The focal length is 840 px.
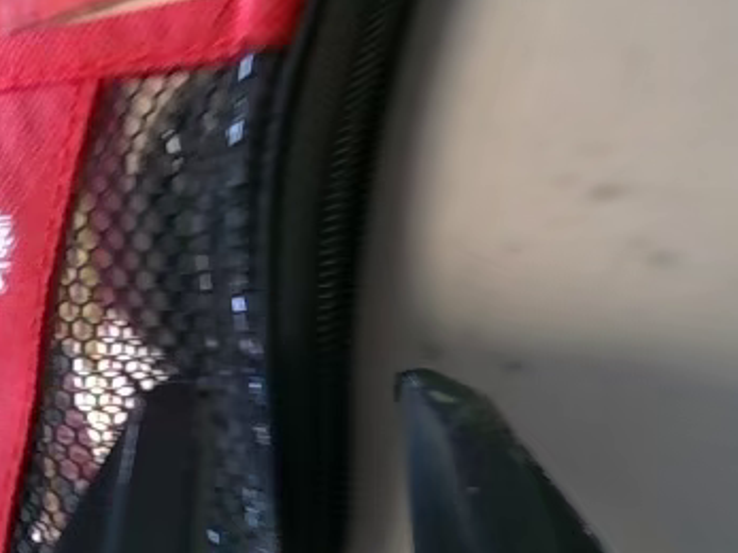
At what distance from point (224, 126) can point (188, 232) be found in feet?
0.061

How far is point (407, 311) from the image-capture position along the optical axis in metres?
0.155

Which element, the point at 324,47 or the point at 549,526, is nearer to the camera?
the point at 549,526

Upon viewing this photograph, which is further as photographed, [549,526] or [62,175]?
[62,175]

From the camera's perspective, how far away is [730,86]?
13.4cm

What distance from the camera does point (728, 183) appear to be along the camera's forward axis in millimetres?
134

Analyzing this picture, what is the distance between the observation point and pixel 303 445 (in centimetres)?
14.0

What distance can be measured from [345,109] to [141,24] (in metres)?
0.042

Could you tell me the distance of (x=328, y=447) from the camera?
14.6 centimetres

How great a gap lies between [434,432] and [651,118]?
6.2cm

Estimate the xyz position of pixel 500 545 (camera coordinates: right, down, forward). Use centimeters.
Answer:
(1.4, 2.9, 9.0)

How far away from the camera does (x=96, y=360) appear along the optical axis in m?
0.149

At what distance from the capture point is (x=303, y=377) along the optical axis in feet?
0.452

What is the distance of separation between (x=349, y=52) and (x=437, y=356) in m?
0.055

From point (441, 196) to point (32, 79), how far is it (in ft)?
0.262

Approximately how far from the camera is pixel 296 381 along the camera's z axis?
0.137 meters

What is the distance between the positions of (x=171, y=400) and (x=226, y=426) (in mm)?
33

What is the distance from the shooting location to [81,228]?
0.486 ft

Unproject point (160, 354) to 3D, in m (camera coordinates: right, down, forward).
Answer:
(-0.036, 0.014, 0.142)

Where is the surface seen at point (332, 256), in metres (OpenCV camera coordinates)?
(-0.006, -0.003, 0.138)
